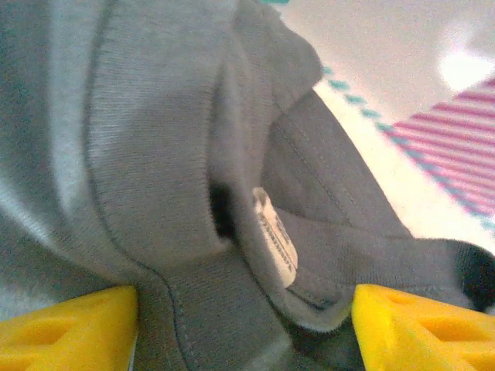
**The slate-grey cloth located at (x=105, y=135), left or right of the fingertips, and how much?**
Close to 0.032 meters to the left.

